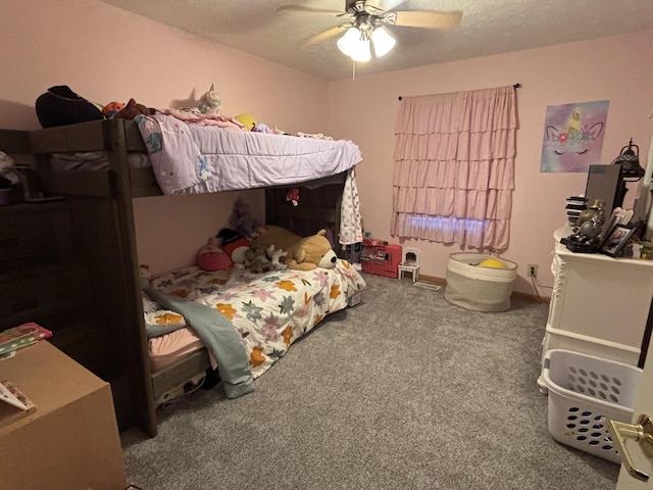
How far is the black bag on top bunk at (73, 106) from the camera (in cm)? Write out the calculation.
Edge pixels: (37, 117), (99, 107)
True size: about 30.7 cm
Size in pixels = sqrt((99 - 37)^2 + (117 - 107)^2) = 63 px
Focal length: about 350 px
Distance from the camera = focal length * true size / size in pixels = 350 * 30.7 / 63 = 170.6 cm
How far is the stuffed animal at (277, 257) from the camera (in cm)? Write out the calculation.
Edge pixels: (273, 245), (273, 270)
True size: about 21.1 cm
Size in pixels = 270 - 245 = 25 px
Distance from the camera = focal length * true size / size in pixels = 350 * 21.1 / 25 = 295.4 cm
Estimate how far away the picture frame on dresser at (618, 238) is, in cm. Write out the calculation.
Edge pixels: (628, 223), (608, 256)
True size: about 18.5 cm
Size in pixels = sqrt((628 - 608)^2 + (256 - 223)^2) = 39 px
Distance from the camera = focal length * true size / size in pixels = 350 * 18.5 / 39 = 166.0 cm
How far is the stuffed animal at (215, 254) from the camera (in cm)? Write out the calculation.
Edge pixels: (207, 239), (229, 268)
True size: about 30.1 cm
Size in pixels = sqrt((229 - 207)^2 + (268 - 239)^2) = 36 px
Distance from the camera = focal length * true size / size in pixels = 350 * 30.1 / 36 = 292.6 cm
